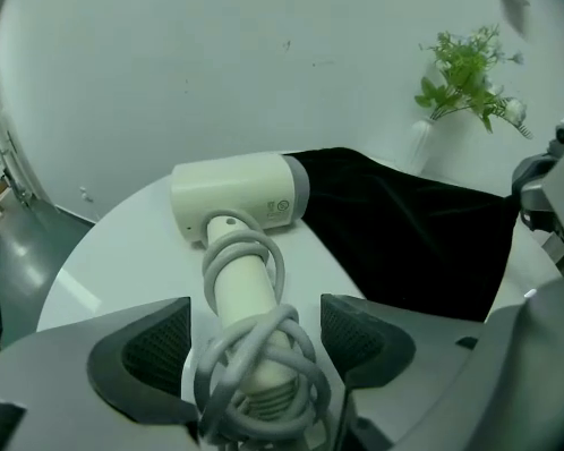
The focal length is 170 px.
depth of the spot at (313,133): 36.8 centimeters
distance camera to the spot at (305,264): 15.6 centimeters
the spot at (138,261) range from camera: 13.4 centimeters
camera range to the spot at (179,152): 44.1 centimeters
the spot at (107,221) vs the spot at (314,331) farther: The spot at (107,221)
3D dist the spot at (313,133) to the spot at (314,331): 38.9 centimeters
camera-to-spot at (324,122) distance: 34.8 centimeters
